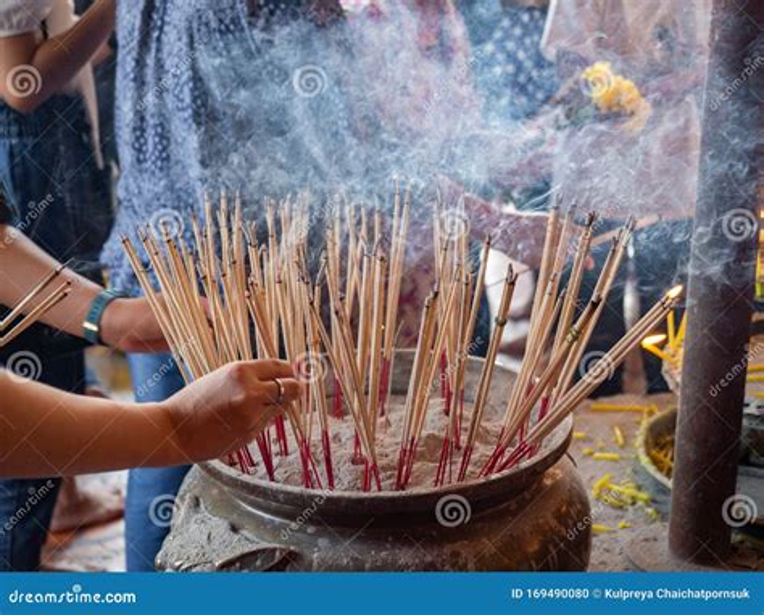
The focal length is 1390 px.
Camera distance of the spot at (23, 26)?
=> 1.649 meters, roughly.
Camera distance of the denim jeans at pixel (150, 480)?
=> 1.844 meters, roughly.
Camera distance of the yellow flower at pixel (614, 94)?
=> 1.747 meters, roughly.
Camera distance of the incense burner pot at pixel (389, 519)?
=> 1.324 meters, roughly.
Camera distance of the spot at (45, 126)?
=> 1.740 meters, roughly.
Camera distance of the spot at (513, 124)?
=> 1.782 meters, roughly.
